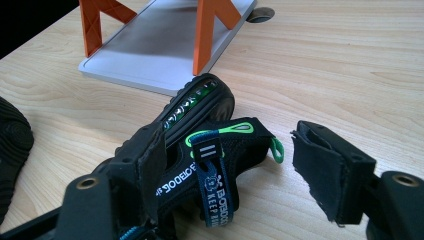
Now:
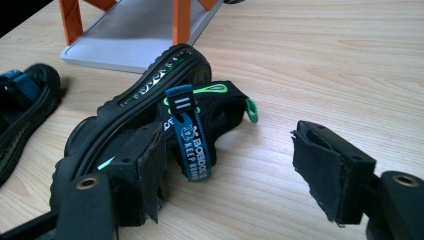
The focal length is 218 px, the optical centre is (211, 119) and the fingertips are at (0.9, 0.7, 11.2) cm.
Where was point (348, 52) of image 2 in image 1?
[383, 86]
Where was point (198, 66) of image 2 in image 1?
[222, 100]
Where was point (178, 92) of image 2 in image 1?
[204, 139]
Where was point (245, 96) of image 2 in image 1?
[272, 135]
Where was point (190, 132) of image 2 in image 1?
[214, 182]
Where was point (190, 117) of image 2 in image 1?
[214, 165]
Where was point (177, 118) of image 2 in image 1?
[201, 166]
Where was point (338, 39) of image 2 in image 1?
[371, 70]
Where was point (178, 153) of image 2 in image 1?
[200, 204]
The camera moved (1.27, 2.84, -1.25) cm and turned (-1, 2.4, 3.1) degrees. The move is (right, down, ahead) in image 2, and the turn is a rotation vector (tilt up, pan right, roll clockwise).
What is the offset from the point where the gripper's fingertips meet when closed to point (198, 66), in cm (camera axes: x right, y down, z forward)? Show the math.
Match in image 1: (222, 100)
Lens distortion: small
With the camera's turn undone = (222, 100) rotated by (1, -2.4, -3.1) degrees = (212, 96)
Parallax in y = 96 − 66 = 30 px
Pixels from centre = 96 − 119 = -23 px
Depth = (focal length × move down − pixels from centre × move ahead) / parallax = (218 × 2.84 − (-23) × (-1.25)) / 30 = (619.12 − 28.75) / 30 = 590.37 / 30 = 19.7 cm
Right of the camera = (x − centre x) × depth / focal length = (198 − 211) × 19.7 / 218 = -1.2 cm
Down from the camera = (y − centre y) × depth / focal length = (66 − 119) × 19.7 / 218 = -4.8 cm
Offset = (right, down, depth) − fingertips = (-1.2, -4.8, 19.7) − (0.9, 0.7, 11.2) = (-2.1, -5.5, 8.5) cm
Would the fingertips close on that exact spot? no
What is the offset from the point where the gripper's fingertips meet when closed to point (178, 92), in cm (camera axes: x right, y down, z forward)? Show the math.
Match in image 1: (204, 139)
Lens distortion: small
With the camera's turn undone = (204, 139) rotated by (1, -2.4, -3.1) degrees = (196, 136)
Parallax in y = 136 − 92 = 44 px
Pixels from centre = 136 − 119 = 17 px
Depth = (focal length × move down − pixels from centre × move ahead) / parallax = (218 × 2.84 − 17 × (-1.25)) / 44 = (619.12 − (-21.25)) / 44 = 640.37 / 44 = 14.6 cm
Right of the camera = (x − centre x) × depth / focal length = (178 − 211) × 14.6 / 218 = -2.2 cm
Down from the camera = (y − centre y) × depth / focal length = (92 − 119) × 14.6 / 218 = -1.8 cm
Offset = (right, down, depth) − fingertips = (-2.2, -1.8, 14.6) − (0.9, 0.7, 11.2) = (-3.1, -2.5, 3.4) cm
Would the fingertips close on that exact spot? no
